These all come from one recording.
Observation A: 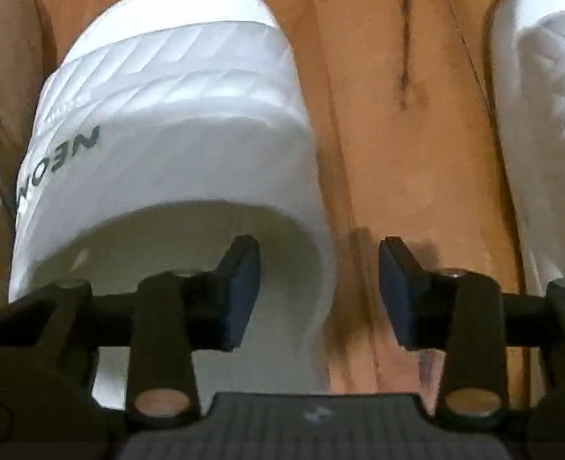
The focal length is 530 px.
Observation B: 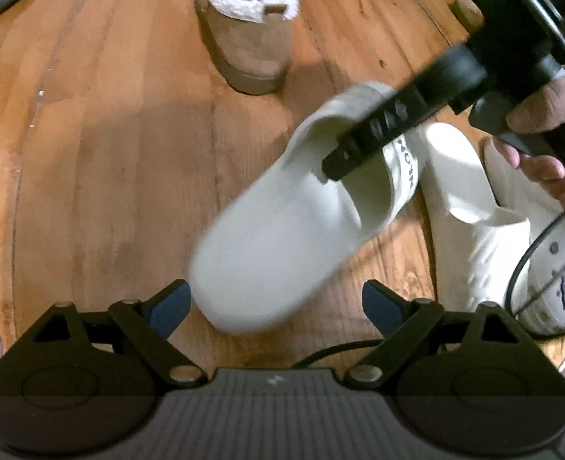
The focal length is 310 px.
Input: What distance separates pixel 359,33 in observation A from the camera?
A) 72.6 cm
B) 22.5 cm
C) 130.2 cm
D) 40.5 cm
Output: B)
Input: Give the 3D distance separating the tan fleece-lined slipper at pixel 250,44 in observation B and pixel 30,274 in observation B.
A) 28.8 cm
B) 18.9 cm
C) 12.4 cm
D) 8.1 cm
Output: A)
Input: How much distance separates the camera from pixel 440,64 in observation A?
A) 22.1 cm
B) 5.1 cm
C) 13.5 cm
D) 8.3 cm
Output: A)
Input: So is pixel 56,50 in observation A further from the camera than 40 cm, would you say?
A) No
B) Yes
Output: A)
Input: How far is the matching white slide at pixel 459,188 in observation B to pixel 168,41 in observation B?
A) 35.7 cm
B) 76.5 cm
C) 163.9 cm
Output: A)
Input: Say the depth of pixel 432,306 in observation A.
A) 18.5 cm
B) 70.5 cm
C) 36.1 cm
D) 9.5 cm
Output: D)
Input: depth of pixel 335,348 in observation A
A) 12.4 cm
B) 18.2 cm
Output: B)
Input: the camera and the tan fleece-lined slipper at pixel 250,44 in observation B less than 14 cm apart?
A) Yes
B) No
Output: B)
